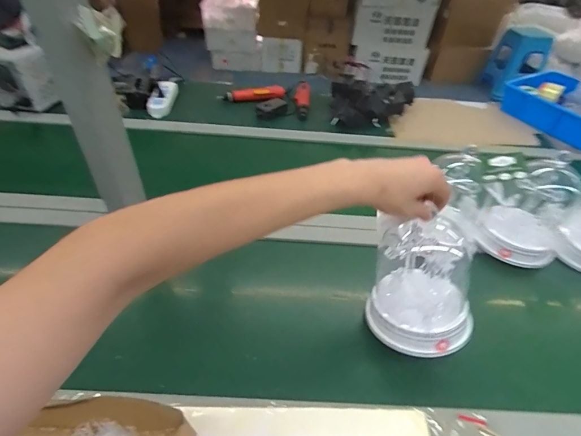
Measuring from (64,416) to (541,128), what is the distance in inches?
53.09

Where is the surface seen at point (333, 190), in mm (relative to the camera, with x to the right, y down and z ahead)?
(42, -27, 332)

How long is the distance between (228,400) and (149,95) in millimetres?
902

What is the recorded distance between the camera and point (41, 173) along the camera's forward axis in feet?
3.47

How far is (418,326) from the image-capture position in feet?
1.62

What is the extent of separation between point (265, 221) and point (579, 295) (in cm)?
80.4

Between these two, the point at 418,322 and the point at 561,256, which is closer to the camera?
the point at 418,322

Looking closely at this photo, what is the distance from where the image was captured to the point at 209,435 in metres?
0.43

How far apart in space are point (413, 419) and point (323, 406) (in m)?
0.12

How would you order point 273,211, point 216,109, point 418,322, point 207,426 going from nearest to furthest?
point 273,211, point 207,426, point 418,322, point 216,109

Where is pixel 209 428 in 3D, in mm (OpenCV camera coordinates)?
(-103, 269, 435)

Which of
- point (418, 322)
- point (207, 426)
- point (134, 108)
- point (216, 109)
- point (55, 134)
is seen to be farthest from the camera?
point (216, 109)

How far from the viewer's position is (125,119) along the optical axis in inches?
38.60

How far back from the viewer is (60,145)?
0.98m

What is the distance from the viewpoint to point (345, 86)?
3.345ft

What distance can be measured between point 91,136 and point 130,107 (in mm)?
174

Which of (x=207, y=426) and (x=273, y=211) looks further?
(x=207, y=426)

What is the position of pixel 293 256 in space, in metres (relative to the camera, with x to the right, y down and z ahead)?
(0.005, 0.080, 0.704)

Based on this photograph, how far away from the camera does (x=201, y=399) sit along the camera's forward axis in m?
0.47

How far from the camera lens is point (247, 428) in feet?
1.44

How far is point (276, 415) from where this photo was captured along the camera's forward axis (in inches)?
17.64

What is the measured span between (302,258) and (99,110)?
0.74 meters

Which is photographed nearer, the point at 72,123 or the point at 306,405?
the point at 306,405
